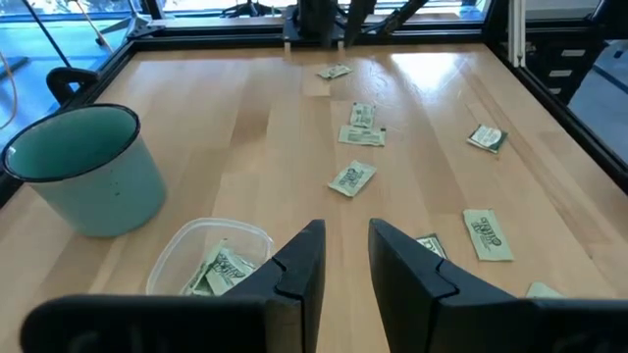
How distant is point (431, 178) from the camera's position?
37.5 centimetres

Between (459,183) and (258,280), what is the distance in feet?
1.16

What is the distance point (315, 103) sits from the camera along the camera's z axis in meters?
0.50

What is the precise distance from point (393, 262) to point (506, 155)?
15.48 inches

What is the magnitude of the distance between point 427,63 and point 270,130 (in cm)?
33.8

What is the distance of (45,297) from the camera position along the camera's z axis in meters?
0.28

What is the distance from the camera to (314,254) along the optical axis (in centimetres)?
7.8

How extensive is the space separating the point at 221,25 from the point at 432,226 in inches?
23.83

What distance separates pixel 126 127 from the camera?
32.4cm

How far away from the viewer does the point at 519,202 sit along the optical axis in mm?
348

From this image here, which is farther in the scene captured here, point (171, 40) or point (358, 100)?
point (171, 40)

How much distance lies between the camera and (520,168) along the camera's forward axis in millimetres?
386

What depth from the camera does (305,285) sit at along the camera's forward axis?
63 mm

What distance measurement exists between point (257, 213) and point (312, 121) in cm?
18.0

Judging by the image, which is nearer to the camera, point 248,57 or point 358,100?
point 358,100

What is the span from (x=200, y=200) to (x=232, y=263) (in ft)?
0.36

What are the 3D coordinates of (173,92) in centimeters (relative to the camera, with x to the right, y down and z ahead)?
(-24.0, -14.6, 52.7)

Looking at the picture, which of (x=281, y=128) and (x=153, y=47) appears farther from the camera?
(x=153, y=47)

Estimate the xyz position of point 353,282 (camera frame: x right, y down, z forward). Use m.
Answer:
(0.033, 0.093, 0.286)

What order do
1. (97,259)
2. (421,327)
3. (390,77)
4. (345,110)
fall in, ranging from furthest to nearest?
(390,77)
(345,110)
(97,259)
(421,327)

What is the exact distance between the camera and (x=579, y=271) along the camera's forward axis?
289mm

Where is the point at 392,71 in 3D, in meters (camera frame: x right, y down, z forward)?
(0.136, -0.195, 0.567)

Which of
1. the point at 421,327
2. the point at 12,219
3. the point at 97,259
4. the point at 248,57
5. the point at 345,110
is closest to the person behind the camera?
the point at 421,327
